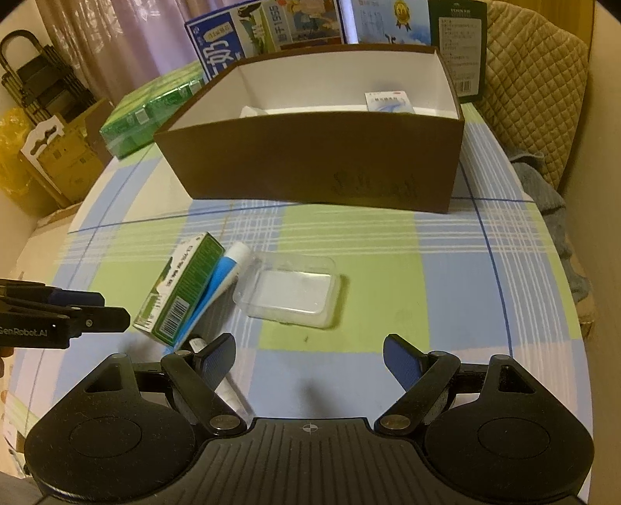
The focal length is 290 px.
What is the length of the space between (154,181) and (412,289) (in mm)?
456

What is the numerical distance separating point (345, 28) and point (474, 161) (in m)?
0.319

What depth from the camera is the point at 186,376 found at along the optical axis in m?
0.077

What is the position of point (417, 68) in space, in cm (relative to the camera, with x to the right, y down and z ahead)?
(16.7, -31.0, 34.8)

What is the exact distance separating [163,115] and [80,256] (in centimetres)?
33.7

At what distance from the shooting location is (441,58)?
0.930 ft

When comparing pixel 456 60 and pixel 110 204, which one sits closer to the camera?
pixel 456 60

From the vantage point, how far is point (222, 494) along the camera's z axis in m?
0.036

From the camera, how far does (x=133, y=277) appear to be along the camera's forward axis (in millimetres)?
337

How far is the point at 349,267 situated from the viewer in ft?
0.921

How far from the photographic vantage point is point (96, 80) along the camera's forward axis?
120.0 centimetres

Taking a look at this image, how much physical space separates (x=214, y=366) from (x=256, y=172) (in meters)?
0.255

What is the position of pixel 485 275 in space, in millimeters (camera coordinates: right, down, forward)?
(169, 6, 242)

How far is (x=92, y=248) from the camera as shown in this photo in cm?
39.8

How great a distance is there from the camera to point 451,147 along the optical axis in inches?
8.57

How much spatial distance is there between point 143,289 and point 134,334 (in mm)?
61

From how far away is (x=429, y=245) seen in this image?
27.5 cm

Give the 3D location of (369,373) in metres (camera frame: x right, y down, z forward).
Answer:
(0.049, 0.083, 0.220)

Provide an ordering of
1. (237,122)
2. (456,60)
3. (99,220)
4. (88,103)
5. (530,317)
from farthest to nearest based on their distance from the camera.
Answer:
1. (88,103)
2. (99,220)
3. (456,60)
4. (237,122)
5. (530,317)

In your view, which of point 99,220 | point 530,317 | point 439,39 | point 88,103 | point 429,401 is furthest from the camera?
point 88,103

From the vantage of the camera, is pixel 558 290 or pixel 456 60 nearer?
pixel 558 290

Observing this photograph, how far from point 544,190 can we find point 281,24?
652mm
